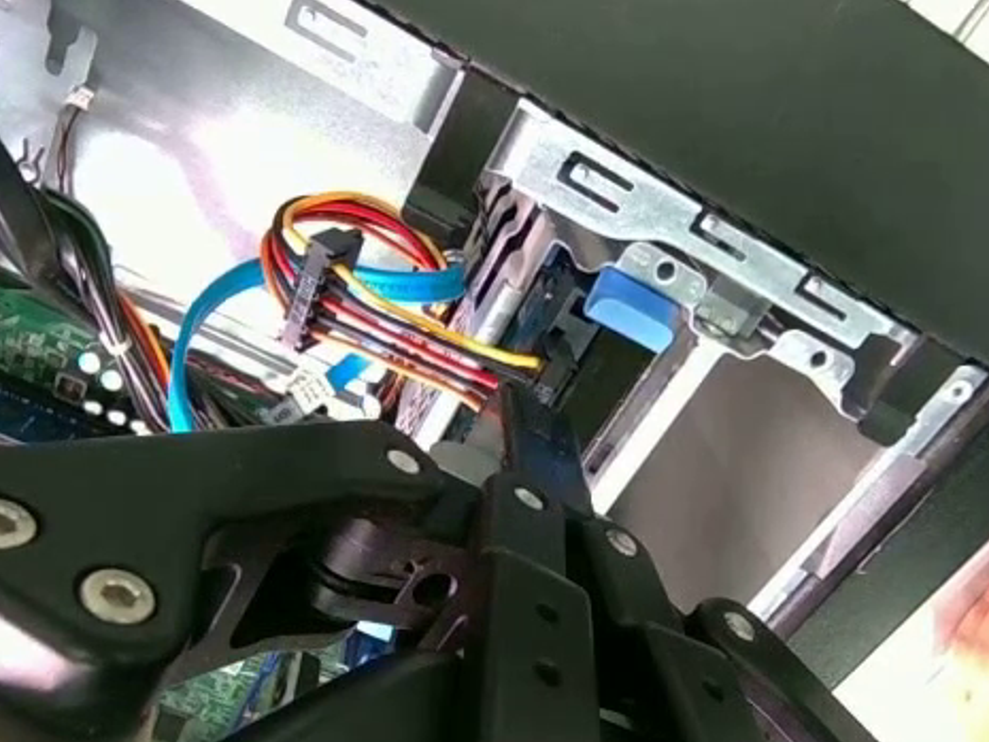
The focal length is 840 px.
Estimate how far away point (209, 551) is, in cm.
8.6
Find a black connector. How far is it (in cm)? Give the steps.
Location: (332, 247)
Opposite edges: (297, 347), (341, 229)
Span in the image = √((341 − 297)² + (347 − 229)²) = 126 px
Physical span ≈ 2.5 cm
Distance from the camera = focal length × physical span ÷ span in the image = 840 × 2.5 ÷ 126 = 16.7 cm
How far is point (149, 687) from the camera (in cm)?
7.1
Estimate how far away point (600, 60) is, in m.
0.122
